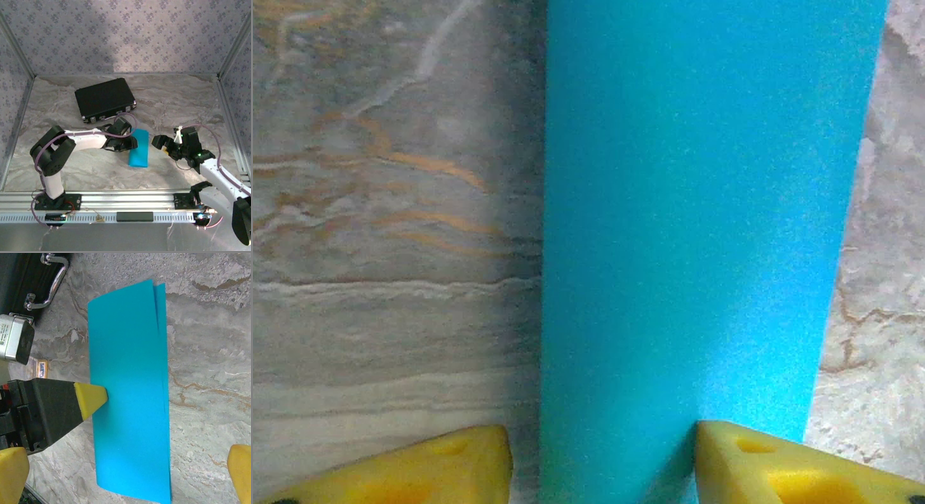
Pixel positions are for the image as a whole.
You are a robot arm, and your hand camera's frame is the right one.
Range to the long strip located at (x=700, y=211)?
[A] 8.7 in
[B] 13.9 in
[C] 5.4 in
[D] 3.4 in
D
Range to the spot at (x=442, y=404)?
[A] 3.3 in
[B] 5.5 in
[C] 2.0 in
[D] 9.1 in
A
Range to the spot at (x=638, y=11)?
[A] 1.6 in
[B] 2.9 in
B
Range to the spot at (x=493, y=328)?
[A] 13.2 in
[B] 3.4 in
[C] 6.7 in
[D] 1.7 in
B
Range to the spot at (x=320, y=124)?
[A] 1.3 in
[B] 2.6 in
B
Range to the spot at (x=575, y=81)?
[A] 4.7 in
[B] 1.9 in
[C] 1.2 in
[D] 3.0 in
D
